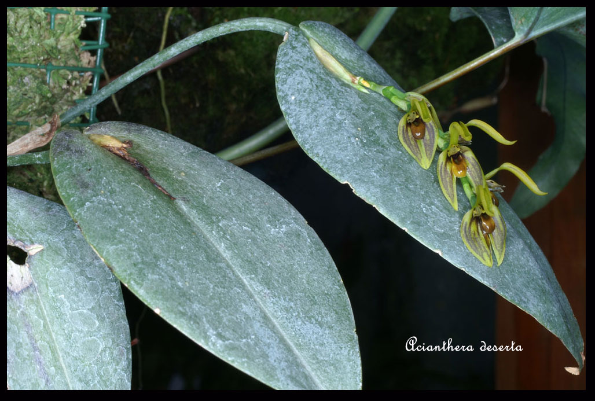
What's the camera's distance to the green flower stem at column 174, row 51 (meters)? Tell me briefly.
It's 0.135 meters away.
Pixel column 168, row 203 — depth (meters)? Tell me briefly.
Roughly 0.120 meters from the viewpoint.
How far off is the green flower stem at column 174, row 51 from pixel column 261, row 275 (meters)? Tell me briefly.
About 0.055 meters.
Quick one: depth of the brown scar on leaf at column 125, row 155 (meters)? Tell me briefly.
About 0.130 meters from the camera.
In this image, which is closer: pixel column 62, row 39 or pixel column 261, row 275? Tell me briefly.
That would be pixel column 261, row 275.
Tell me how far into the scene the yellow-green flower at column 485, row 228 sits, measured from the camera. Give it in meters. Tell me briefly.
Around 0.119 meters.
